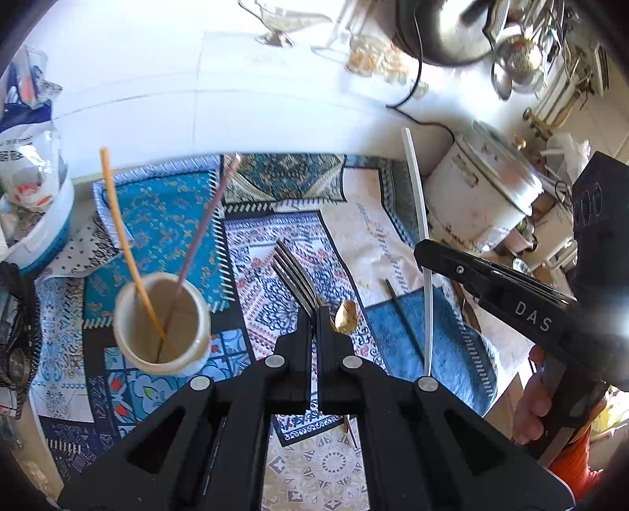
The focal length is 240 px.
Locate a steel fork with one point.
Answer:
(294, 273)

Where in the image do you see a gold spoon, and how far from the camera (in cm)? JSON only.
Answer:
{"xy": [345, 317], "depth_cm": 32.5}

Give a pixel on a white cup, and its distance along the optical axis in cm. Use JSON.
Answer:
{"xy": [161, 322], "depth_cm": 19.5}

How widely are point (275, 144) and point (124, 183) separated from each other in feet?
0.913

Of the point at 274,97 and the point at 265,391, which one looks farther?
the point at 274,97

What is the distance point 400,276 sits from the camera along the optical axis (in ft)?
1.371

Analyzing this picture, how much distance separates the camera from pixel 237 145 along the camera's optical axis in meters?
0.370

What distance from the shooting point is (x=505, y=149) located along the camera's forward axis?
1.081 feet

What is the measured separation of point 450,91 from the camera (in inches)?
14.65

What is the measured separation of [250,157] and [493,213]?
48.5cm

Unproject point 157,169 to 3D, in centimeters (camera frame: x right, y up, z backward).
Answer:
(-25.6, 13.6, -31.6)

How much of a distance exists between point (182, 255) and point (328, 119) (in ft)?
1.081

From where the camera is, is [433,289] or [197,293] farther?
[433,289]

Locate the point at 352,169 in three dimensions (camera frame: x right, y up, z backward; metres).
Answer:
(0.079, 0.178, -0.491)

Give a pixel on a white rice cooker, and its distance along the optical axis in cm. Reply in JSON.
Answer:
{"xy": [484, 197], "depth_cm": 39.3}

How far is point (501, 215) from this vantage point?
0.391 meters

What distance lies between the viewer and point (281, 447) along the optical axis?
0.689ft

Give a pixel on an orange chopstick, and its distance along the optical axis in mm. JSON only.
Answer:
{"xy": [122, 232], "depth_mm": 156}

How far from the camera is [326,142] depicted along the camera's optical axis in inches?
16.81

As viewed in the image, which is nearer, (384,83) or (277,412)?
(277,412)

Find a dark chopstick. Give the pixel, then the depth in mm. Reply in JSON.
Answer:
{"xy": [402, 315], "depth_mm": 368}

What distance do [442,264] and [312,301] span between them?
7.9cm

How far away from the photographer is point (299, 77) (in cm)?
29.8
